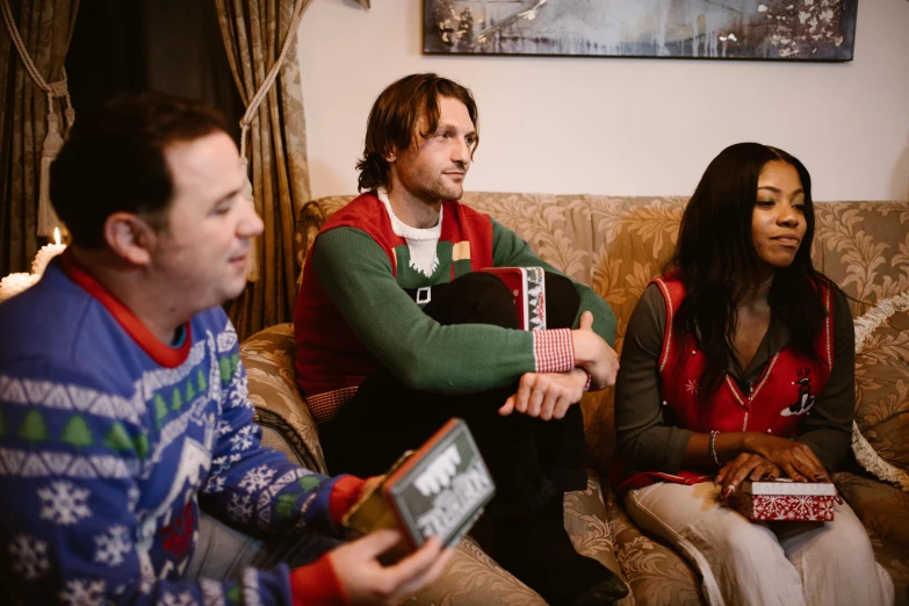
Estimate depth: the dark pants seen at (496, 435). (Unit: metres)
1.56 meters.
Depth to the gray long-sleeve shirt, please. (Unit: metres)
1.77 meters.
Does the spot at (40, 419) appear closer to the camera than the white pants seen at (764, 552) in this picture? Yes or no?
Yes.
Quick one: depth of the man in green sweater seen at (452, 334) (metres)?
1.56 meters.
